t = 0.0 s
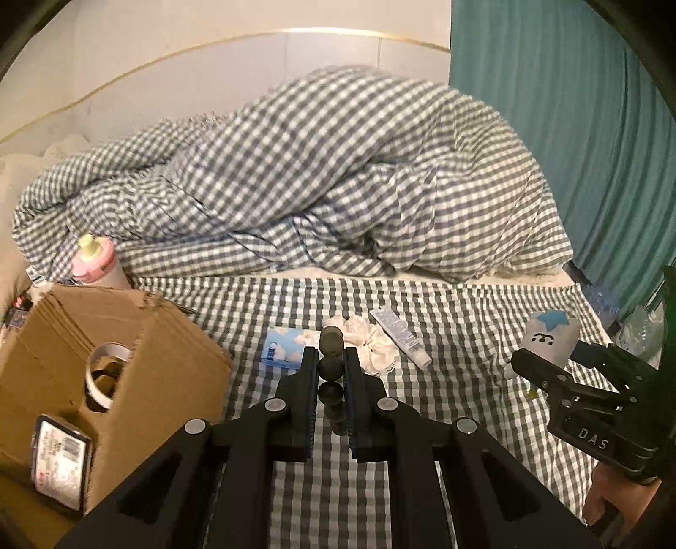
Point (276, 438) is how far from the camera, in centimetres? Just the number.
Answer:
6.7
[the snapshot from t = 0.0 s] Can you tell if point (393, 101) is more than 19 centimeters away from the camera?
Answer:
yes
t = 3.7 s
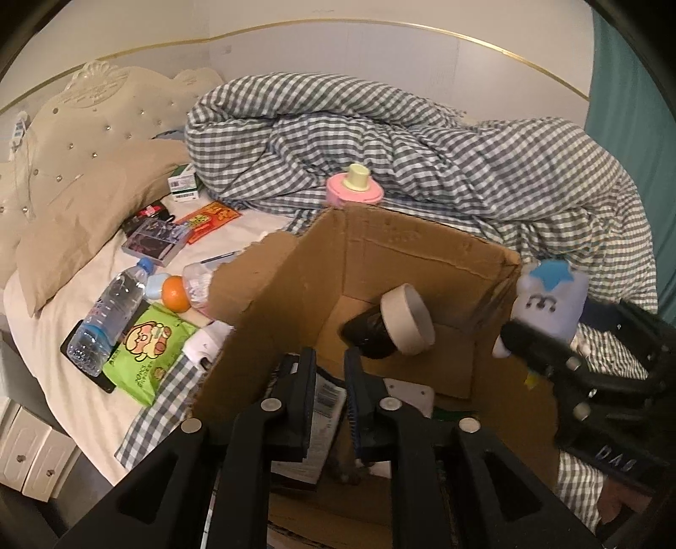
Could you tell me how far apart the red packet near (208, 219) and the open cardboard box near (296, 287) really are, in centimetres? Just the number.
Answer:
38.4
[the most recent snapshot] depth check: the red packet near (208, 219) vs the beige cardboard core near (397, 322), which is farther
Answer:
red packet
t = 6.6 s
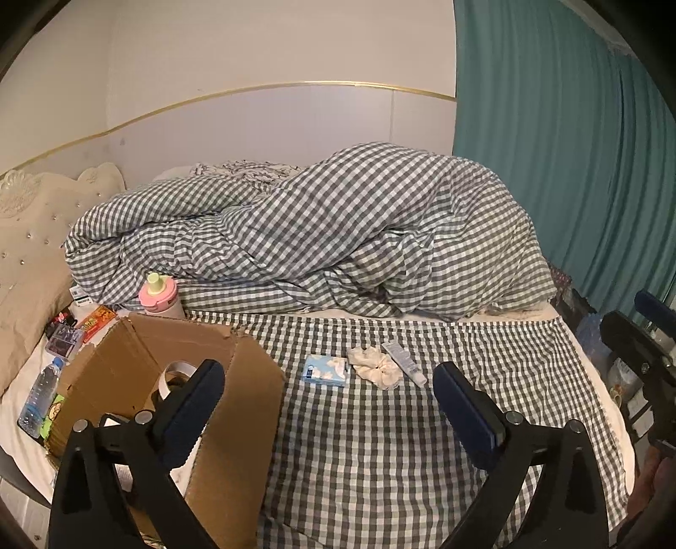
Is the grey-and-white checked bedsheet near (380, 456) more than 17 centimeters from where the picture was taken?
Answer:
yes
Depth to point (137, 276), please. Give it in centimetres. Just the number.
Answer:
51.2
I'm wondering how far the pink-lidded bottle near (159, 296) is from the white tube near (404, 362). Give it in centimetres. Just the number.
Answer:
47.0
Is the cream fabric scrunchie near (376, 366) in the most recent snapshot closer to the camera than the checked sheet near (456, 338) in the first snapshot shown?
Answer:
no
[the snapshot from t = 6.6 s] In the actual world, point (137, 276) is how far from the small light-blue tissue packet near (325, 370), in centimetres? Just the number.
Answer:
50.1
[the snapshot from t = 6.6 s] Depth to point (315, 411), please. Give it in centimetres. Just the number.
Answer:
37.7
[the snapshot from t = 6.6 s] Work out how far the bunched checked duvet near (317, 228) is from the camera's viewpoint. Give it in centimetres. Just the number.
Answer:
46.9
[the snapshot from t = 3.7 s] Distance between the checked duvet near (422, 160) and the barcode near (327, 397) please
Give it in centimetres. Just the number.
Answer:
38.7
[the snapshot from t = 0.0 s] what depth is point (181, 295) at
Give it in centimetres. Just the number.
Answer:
39.8
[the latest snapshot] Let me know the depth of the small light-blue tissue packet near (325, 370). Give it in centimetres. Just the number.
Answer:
42.1
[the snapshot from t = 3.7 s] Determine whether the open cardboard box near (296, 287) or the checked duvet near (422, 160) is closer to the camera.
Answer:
open cardboard box
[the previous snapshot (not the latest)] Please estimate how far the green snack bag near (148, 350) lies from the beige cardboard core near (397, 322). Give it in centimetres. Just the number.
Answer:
29.9
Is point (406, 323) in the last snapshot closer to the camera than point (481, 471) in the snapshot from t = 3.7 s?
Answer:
no
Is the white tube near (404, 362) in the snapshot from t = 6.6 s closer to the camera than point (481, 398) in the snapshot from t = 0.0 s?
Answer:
no
